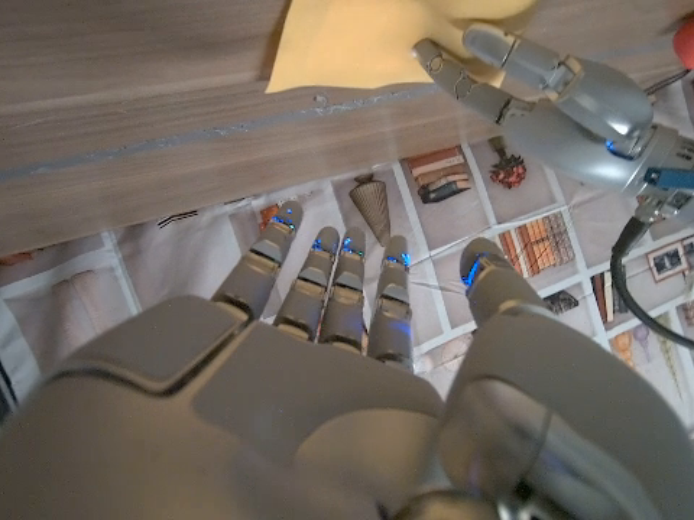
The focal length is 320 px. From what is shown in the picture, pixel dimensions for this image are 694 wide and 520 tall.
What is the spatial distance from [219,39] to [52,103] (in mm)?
120

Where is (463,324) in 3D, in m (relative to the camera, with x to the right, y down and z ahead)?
(0.241, 0.123, 0.650)

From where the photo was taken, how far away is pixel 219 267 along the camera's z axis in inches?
22.42

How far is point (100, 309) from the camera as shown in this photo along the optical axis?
0.532m

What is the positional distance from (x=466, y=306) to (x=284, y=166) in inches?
17.21

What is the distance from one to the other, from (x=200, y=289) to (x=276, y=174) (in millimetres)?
231

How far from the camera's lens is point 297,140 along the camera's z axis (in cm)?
40.2

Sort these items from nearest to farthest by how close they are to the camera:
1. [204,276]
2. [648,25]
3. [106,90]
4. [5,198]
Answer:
[106,90]
[5,198]
[648,25]
[204,276]

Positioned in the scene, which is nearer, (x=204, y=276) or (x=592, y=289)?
(x=204, y=276)

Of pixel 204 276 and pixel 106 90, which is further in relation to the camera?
pixel 204 276

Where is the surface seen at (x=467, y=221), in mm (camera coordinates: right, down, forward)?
(252, -73, 661)

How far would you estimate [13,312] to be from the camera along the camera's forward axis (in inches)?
20.07

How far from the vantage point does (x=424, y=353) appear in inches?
24.91

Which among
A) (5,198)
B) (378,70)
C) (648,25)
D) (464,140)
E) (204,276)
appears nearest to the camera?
(378,70)

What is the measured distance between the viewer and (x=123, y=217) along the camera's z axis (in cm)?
48.4

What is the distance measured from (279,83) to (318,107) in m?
0.071

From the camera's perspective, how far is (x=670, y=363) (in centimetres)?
73.9

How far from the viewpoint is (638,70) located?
0.550 meters

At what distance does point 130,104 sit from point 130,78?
0.031 metres

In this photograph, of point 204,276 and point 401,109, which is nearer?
point 401,109

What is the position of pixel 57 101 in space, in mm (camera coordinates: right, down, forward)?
(-192, -97, 225)

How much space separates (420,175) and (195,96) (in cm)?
46.9

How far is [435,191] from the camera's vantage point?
0.649m
